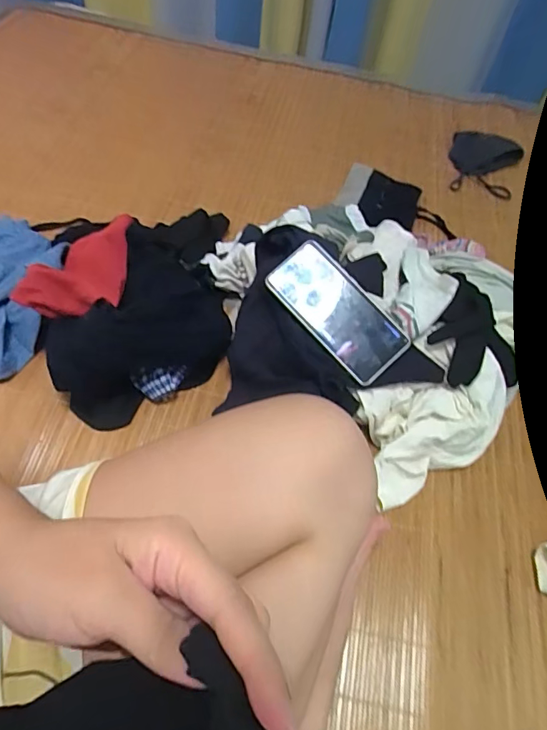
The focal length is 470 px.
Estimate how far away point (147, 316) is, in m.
0.520
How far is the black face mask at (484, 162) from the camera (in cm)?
88.1
